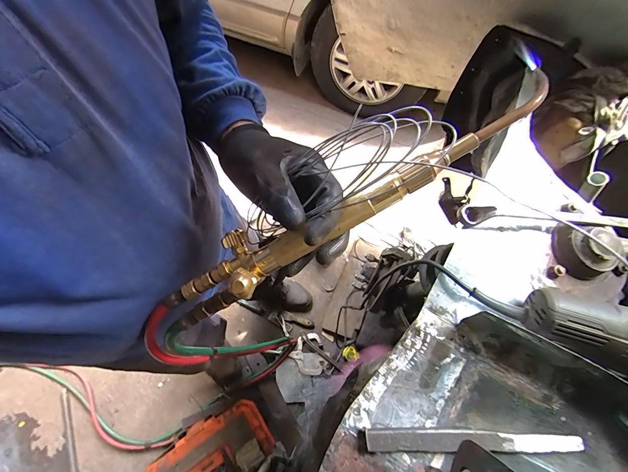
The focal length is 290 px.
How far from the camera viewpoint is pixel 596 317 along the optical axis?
311 mm

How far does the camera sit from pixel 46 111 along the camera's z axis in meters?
0.17

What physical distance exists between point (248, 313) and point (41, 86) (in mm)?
1246

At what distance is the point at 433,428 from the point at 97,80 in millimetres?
459

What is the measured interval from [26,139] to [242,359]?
3.968 feet

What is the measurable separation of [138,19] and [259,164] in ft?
0.42

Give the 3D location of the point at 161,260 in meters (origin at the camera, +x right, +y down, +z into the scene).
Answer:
(-0.151, 0.025, 0.291)

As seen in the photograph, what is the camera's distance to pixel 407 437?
1.132ft

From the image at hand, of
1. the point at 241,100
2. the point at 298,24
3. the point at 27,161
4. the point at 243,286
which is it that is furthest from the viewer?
the point at 298,24

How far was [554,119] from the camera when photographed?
0.63m

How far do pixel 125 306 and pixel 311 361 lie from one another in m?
1.09

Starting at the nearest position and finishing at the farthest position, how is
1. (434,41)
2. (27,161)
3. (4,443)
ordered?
(27,161) → (434,41) → (4,443)

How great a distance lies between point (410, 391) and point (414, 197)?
3.863 ft

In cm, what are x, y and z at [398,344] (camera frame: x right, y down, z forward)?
(10.7, 13.7, 37.3)

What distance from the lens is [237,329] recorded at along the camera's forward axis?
1.29 m

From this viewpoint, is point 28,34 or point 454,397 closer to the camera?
point 28,34

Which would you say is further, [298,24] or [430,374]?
[298,24]

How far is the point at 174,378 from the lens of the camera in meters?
1.24

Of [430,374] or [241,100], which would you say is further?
[430,374]

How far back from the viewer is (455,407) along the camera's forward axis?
1.162 feet

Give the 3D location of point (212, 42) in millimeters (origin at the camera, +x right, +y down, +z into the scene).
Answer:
(-113, -215, 327)

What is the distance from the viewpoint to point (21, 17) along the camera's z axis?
14.9 centimetres

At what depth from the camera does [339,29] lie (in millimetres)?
845
